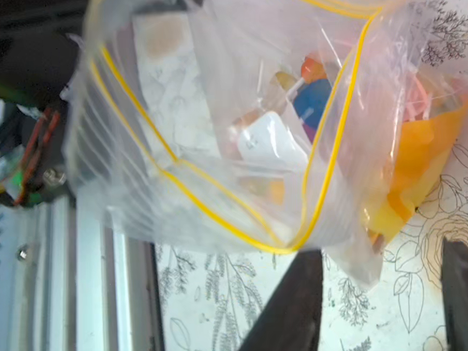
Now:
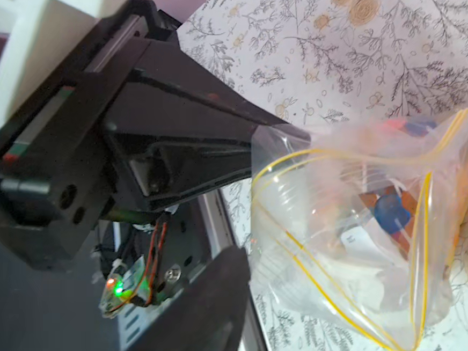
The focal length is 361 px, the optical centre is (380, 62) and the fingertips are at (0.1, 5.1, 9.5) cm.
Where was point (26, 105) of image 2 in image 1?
out of view
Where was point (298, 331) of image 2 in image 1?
[198, 279]
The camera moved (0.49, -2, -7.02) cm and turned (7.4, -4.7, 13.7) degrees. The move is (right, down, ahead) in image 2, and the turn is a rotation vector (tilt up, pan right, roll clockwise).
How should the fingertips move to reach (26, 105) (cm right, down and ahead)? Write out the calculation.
Match in image 1: out of view, so can't triangulate
Estimated depth ≈ 12.4 cm
Right of the camera = (x - centre x) · depth / focal length = (26 - 380) · 12.4 / 361 = -12.2 cm
Down from the camera = (y - centre y) · depth / focal length = (105 - 62) · 12.4 / 361 = 1.5 cm
From the fingertips = (right, down, depth) - fingertips = (-12.2, 1.5, 12.4) - (0.1, 5.1, 9.5) = (-12.3, -3.6, 2.9) cm
Between the fingers? no
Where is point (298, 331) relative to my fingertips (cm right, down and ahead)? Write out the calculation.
Match in image 1: (198, 279)
Lens distortion: small, but non-square pixels can throw off triangulation
Estimated depth ≈ 28.7 cm
Right of the camera ≈ -6.5 cm
Down from the camera ≈ 20.0 cm
From the fingertips = (right, down, depth) - fingertips = (-6.5, 20.0, 28.7) - (0.1, 5.1, 9.5) = (-6.6, 14.9, 19.2) cm
Between the fingers? no
